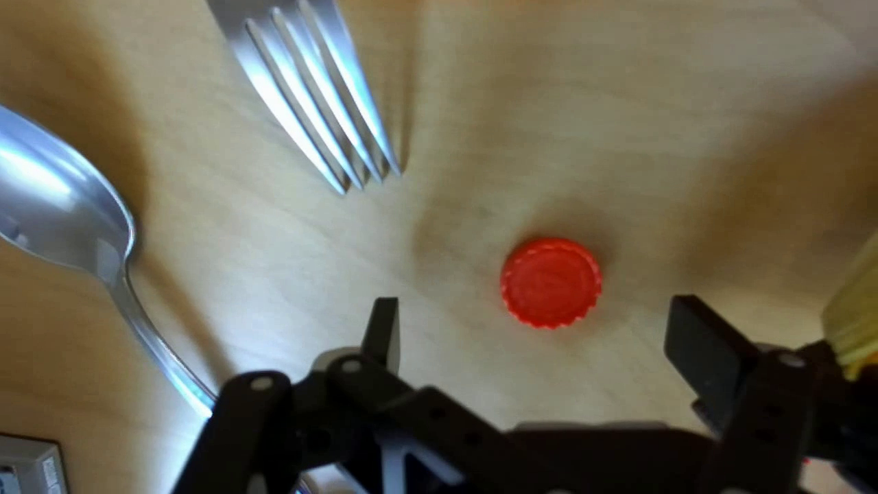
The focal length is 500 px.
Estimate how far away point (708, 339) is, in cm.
13.5
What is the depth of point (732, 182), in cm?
15.0
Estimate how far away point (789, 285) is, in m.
0.164
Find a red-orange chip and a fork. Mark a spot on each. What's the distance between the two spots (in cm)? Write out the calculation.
Red-orange chip: at (551, 283), depth ≈ 16.3 cm
Fork: at (309, 90), depth ≈ 13.2 cm
Gap in the image plane ≈ 8.8 cm
Depth gap = 16.3 − 13.2 = 3.1 cm
Distance = √(gap in the image plane² + depth gap²) = √(8.8² + 3.1²) = 9.3 cm
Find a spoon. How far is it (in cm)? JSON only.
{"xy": [62, 200], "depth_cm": 14.9}
